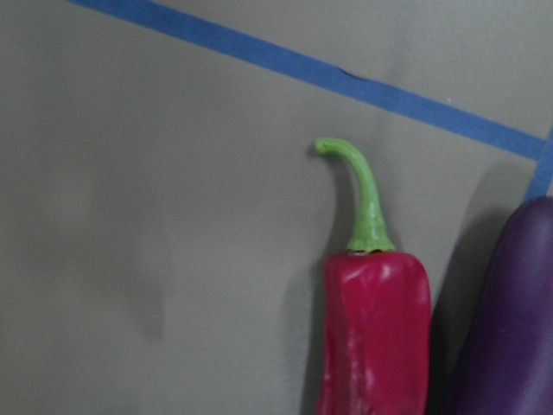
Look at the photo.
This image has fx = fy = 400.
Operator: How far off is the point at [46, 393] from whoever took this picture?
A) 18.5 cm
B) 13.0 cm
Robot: A) 18.5 cm
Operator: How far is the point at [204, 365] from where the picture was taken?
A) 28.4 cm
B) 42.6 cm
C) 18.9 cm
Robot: C) 18.9 cm
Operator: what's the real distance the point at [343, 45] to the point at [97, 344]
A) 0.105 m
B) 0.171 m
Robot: B) 0.171 m
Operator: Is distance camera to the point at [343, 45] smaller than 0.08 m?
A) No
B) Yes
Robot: A) No
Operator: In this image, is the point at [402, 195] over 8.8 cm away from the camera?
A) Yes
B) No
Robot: A) Yes
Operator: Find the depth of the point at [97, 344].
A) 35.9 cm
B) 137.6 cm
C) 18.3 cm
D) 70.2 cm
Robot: C) 18.3 cm
